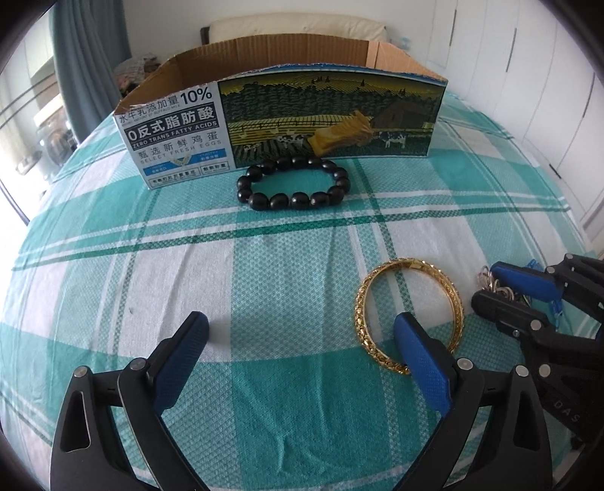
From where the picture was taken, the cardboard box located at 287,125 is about 0.156 meters away.
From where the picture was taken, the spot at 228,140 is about 0.157 meters away.
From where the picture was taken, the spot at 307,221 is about 0.150 meters away.
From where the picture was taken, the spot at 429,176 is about 0.181 meters away.
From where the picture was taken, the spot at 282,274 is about 0.130 meters away.
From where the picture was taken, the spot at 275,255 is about 0.136 meters away.
